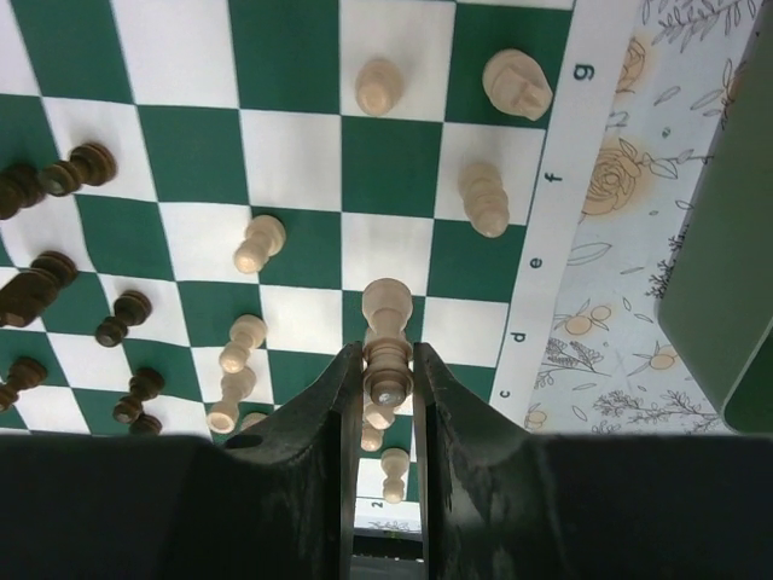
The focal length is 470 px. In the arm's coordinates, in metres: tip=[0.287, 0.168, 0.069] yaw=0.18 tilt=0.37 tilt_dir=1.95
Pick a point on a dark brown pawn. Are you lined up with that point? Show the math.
Dark brown pawn: pixel (133, 308)
Where the gripper would land: (385, 356)
Error right in the image ≈ -0.120 m
Error up in the image ≈ -0.020 m (measured parallel to the ground, though from here the point appears above the landing spot)
Image right, in the arm's axes = (cos(yaw), sin(yaw)) = (cos(0.18), sin(0.18)) = (0.984, 0.179)
Image up, in the arm's axes = (-sin(yaw), cos(yaw)) = (-0.179, 0.984)
Move = error right * image right + error up * image up = -0.120 * (0.984, 0.179) + (-0.020) * (-0.179, 0.984) = (-0.114, -0.041) m
Target = tip + move = (0.287, 0.168) + (-0.114, -0.041) = (0.173, 0.127) m
Length of the move = sqrt((-0.114)^2 + (-0.041)^2) = 0.121 m
Lined up (within 0.02 m)? 0.121 >= 0.02, so no
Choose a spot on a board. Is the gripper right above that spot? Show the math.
Board: pixel (221, 103)
Where the gripper would land: (385, 356)
Error right in the image ≈ -0.064 m
Error up in the image ≈ 0.067 m
Image right, in the arm's axes = (cos(yaw), sin(yaw)) = (cos(0.18), sin(0.18)) = (0.984, 0.179)
Image up, in the arm's axes = (-sin(yaw), cos(yaw)) = (-0.179, 0.984)
Move = error right * image right + error up * image up = -0.064 * (0.984, 0.179) + 0.067 * (-0.179, 0.984) = (-0.075, 0.054) m
Target = tip + move = (0.287, 0.168) + (-0.075, 0.054) = (0.212, 0.222) m
Length of the move = sqrt((-0.075)^2 + 0.054^2) = 0.092 m
Lined up (within 0.02 m)? 0.092 >= 0.02, so no
